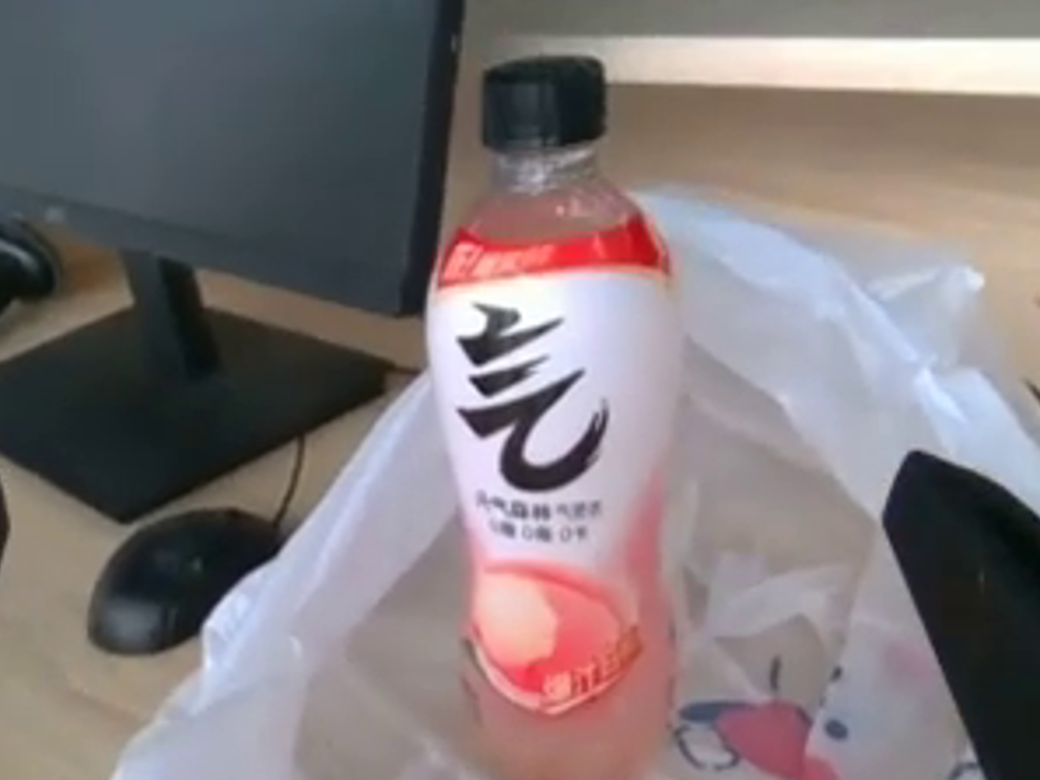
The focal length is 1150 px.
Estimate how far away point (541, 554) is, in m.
0.312
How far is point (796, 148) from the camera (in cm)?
54.5
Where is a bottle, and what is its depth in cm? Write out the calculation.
Position in the image: (558, 341)
Endpoints: (442, 423), (674, 423)
Apparent span = 674 - 442 = 232 px
True span ~ 6.0 cm
Depth = focal length * true span / apparent span = 1150 * 6.0 / 232 = 29.7 cm
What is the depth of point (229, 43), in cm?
47.1
